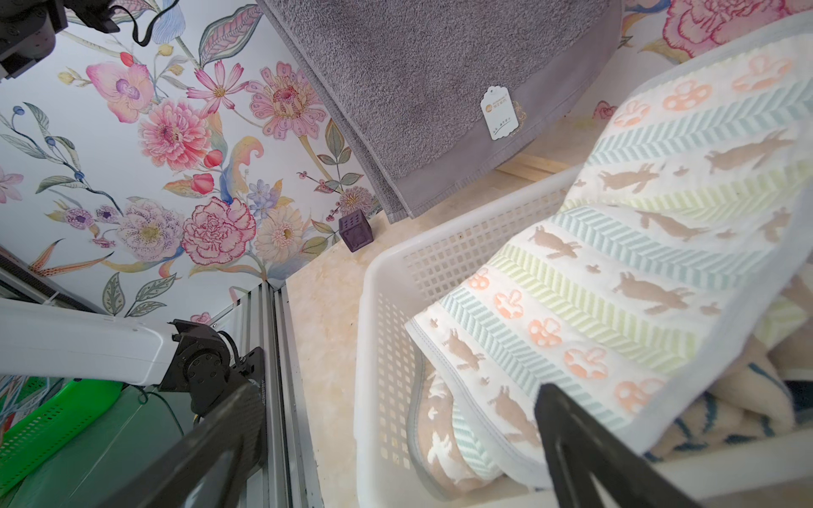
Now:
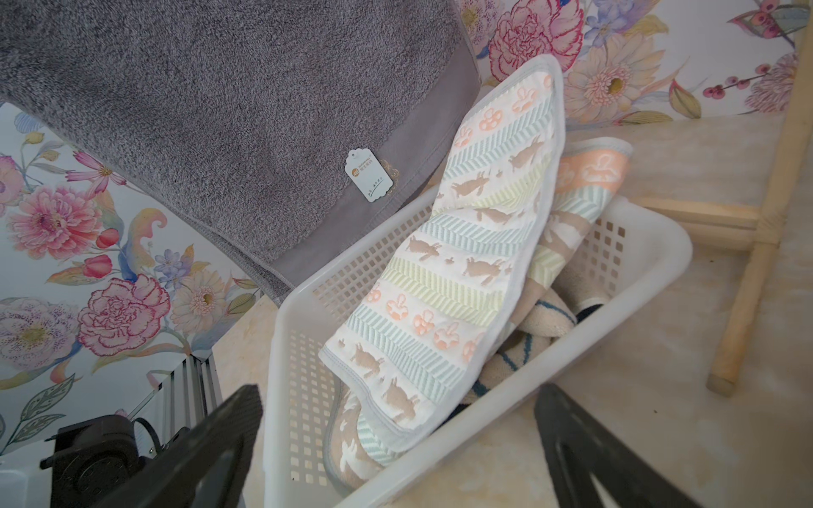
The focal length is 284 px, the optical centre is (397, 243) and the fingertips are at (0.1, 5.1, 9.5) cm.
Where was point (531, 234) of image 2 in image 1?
[764, 271]
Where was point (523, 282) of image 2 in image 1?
[746, 337]
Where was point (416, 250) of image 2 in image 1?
[544, 244]
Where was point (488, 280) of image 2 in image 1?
[660, 310]
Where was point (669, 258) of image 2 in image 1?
out of view
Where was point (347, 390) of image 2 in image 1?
[431, 372]
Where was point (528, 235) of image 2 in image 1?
[754, 271]
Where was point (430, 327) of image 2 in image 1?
[554, 341]
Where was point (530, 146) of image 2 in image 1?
[760, 143]
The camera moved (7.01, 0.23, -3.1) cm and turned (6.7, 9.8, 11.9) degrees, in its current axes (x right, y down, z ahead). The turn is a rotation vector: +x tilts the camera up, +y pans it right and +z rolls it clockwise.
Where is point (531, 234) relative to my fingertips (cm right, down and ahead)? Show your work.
Same point in image 1: (764, 271)
Lens distortion: small
With the camera's turn undone = (764, 271) rotated by (-6.7, -9.8, -11.9) degrees = (659, 238)
Parallax in x = 659 - 531 = 128 px
Pixels from centre = 659 - 397 = 262 px
Depth = (focal length * move right - pixels from centre * move ahead) / parallax = (284 * 7.01 - 262 * (-3.1)) / 128 = (1990.84 - (-812.2)) / 128 = 2803.04 / 128 = 21.9 cm
Right of the camera = (x - centre x) * depth / focal length = (531 - 397) * 21.9 / 284 = 10.3 cm
Down from the camera = (y - centre y) * depth / focal length = (234 - 243) * 21.9 / 284 = -0.7 cm
Offset = (right, down, depth) - fingertips = (10.3, -0.7, 21.9) - (0.1, 5.1, 9.5) = (10.2, -5.8, 12.4) cm
Between the fingers? no
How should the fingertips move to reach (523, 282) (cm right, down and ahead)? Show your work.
Same point in image 1: (746, 337)
Lens distortion: small
With the camera's turn undone = (746, 337) rotated by (-6.7, -9.8, -11.9) degrees = (664, 295)
Parallax in x = 664 - 523 = 141 px
Pixels from centre = 664 - 397 = 267 px
Depth = (focal length * move right - pixels from centre * move ahead) / parallax = (284 * 7.01 - 267 * (-3.1)) / 141 = (1990.84 - (-827.7)) / 141 = 2818.54 / 141 = 20.0 cm
Right of the camera ≈ 8.9 cm
Down from the camera ≈ 2.5 cm
Offset = (right, down, depth) - fingertips = (8.9, 2.5, 20.0) - (0.1, 5.1, 9.5) = (8.8, -2.6, 10.5) cm
Between the fingers? no
